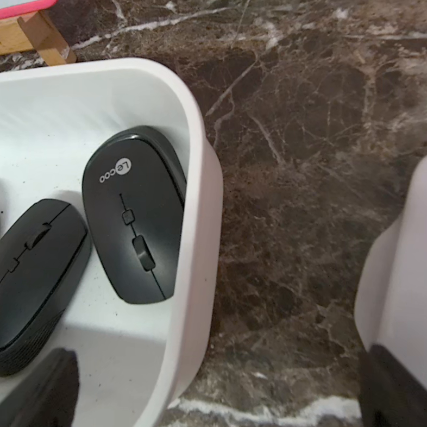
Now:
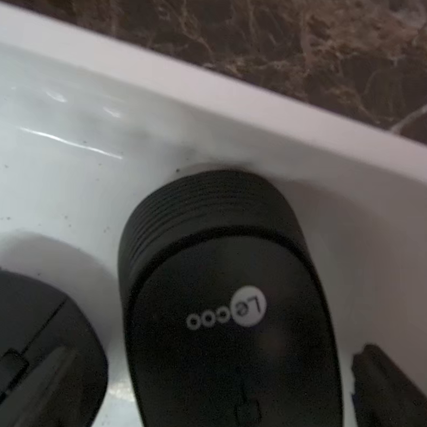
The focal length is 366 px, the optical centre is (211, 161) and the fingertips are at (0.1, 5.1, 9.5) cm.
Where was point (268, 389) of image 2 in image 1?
[137, 203]
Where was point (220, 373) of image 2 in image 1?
[114, 199]
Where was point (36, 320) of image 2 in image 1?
[55, 212]
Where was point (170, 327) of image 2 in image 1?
[94, 184]
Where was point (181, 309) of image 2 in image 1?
[98, 174]
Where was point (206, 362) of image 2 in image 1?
[109, 195]
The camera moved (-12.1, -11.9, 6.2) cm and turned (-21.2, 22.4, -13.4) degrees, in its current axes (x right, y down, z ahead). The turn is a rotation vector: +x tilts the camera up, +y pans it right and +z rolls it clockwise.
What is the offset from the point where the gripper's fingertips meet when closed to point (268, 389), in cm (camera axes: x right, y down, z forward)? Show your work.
In image 1: (137, 203)
Lens distortion: small
With the camera's turn undone = (137, 203) rotated by (21.2, -22.4, 13.4) degrees = (-34, 17)
Shift in y = 17 - 389 = -372 px
Pixels from centre = 17 - 161 = -144 px
Depth = (focal length · move down - pixels from centre · move ahead) / shift = (366 · (-11.9) - (-144) · 6.2) / (-372) = (-4355.4 - (-892.8)) / (-372) = -3462.6 / (-372) = 9.3 cm
Right of the camera ≈ 1.5 cm
Down from the camera ≈ 5.4 cm
Offset = (right, down, depth) - fingertips = (1.5, 5.4, 9.3) - (0.1, 5.1, 9.5) = (1.4, 0.3, -0.2) cm
Would closing now pinch that exact spot? yes
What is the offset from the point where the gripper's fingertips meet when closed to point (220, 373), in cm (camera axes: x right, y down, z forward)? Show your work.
In image 1: (114, 199)
Lens distortion: small
With the camera's turn undone = (114, 199) rotated by (21.2, -22.4, 13.4) degrees = (-68, 2)
Shift in y = 2 - 373 = -371 px
Pixels from centre = 2 - 161 = -159 px
Depth = (focal length · move down - pixels from centre · move ahead) / shift = (366 · (-11.9) - (-159) · 6.2) / (-371) = (-4355.4 - (-985.8)) / (-371) = -3369.6 / (-371) = 9.1 cm
Right of the camera ≈ 0.2 cm
Down from the camera ≈ 4.9 cm
Offset = (right, down, depth) - fingertips = (0.2, 4.9, 9.1) - (0.1, 5.1, 9.5) = (0.1, -0.2, -0.4) cm
Would closing now pinch that exact spot? yes
